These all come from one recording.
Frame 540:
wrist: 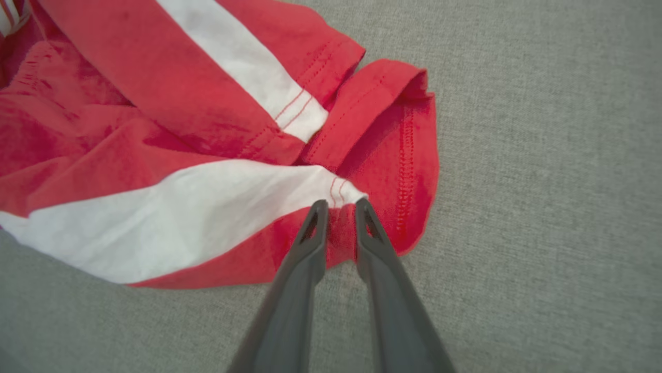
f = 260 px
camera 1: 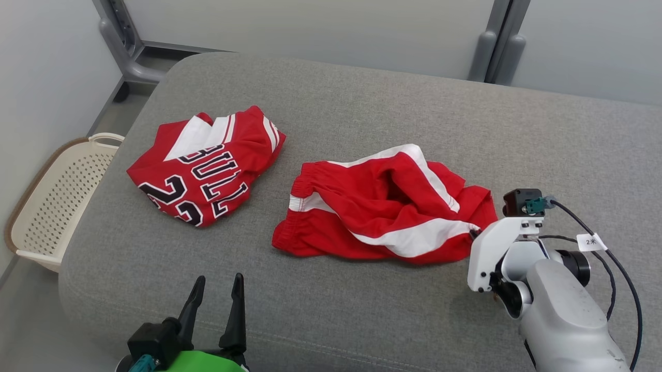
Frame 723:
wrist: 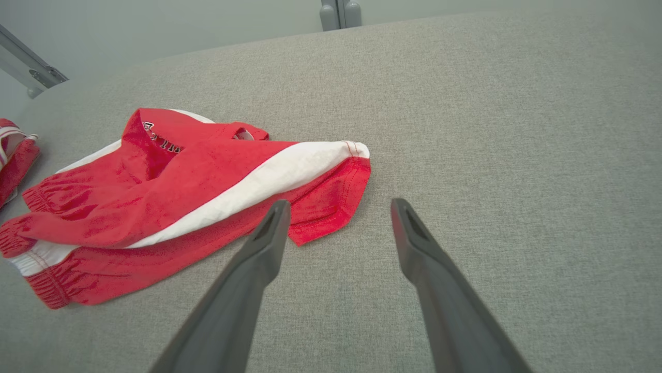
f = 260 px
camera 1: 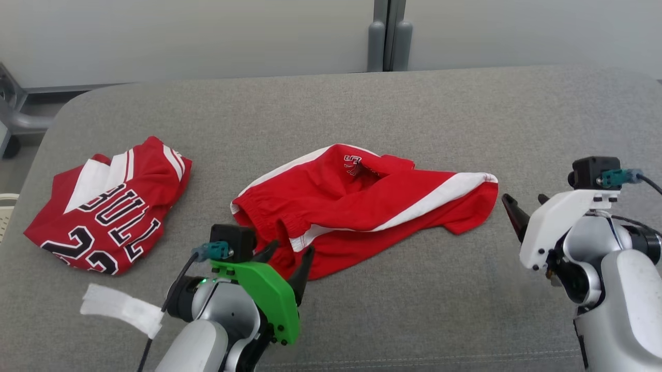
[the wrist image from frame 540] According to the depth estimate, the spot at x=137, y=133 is 10 cm from the camera.
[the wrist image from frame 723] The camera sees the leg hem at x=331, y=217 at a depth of 22 cm.
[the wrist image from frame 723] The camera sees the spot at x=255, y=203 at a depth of 20 cm.
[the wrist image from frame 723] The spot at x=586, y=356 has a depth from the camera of 16 cm.
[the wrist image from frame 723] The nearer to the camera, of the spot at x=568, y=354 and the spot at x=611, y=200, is the spot at x=568, y=354.
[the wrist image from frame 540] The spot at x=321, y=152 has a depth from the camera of 12 cm.
